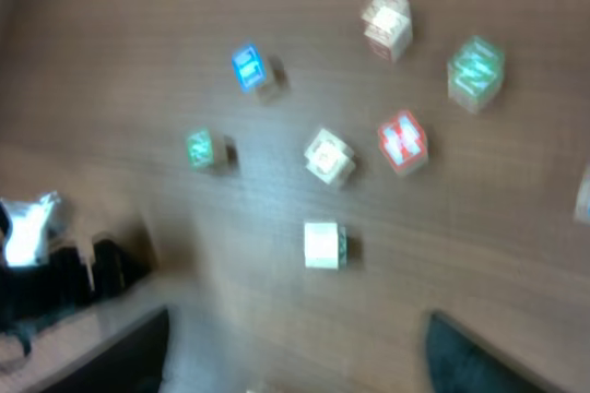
(1) Of the white cube at pixel x=325, y=234 and the green-marked cube at pixel x=474, y=66, how many sit further left in the photo than the green-marked cube at pixel x=474, y=66: one or none?
[A] none
[B] one
Solution: [B] one
(2) If this photo were flipped left to right, would the green-marked cube at pixel x=474, y=66 appear to the left or right of the white cube at pixel x=325, y=234?
[A] left
[B] right
Solution: [A] left
